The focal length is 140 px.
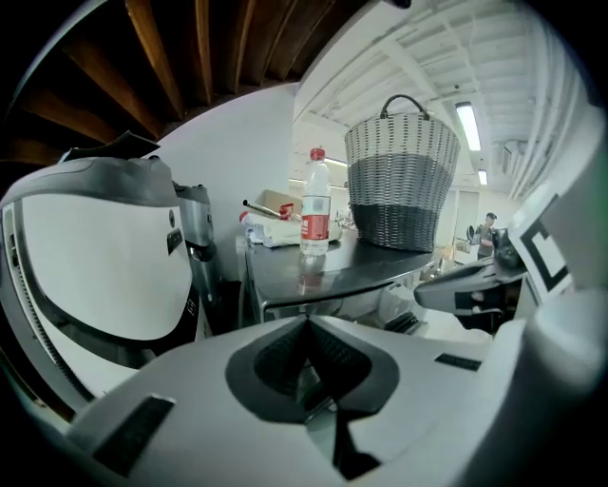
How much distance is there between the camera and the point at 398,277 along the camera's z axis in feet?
0.726

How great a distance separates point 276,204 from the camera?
150.4 cm

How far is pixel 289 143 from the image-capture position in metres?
1.498

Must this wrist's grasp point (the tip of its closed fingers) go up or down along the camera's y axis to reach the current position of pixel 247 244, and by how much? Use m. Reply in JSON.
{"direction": "up", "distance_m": 0.049}

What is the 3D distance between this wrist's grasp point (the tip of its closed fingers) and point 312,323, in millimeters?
13

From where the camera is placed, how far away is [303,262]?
0.277m

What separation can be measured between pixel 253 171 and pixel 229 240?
0.788 m

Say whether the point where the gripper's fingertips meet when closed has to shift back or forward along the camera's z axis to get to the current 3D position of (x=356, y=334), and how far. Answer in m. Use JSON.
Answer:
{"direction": "back", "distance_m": 0.033}

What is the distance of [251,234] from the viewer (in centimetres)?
40.3

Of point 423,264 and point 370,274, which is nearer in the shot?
point 370,274

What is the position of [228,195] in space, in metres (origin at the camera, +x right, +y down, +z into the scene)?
(-0.786, -0.496, 1.335)

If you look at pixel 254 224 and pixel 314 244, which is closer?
pixel 314 244

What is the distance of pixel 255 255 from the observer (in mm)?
289

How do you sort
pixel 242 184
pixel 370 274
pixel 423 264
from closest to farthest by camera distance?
pixel 370 274 < pixel 423 264 < pixel 242 184

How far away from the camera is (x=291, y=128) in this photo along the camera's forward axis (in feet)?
4.746

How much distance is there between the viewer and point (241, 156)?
128.2 centimetres

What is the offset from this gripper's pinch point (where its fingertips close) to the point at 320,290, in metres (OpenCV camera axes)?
(0.013, 0.008, 0.070)

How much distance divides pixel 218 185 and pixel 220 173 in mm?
128

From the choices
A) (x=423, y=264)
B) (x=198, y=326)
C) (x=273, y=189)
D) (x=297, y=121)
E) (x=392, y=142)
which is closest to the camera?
(x=423, y=264)

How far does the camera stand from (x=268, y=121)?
4.217 ft

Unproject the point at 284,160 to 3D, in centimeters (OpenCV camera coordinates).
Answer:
(-23.6, -97.9, 153.4)

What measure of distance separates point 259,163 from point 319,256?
151.1 centimetres

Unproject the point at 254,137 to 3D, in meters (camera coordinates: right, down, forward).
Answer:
(-0.539, -1.133, 1.276)

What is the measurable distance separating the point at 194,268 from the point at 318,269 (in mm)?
941

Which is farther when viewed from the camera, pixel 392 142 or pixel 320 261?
pixel 392 142

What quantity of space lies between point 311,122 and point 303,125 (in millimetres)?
206

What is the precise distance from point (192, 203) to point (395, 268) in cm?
107.4
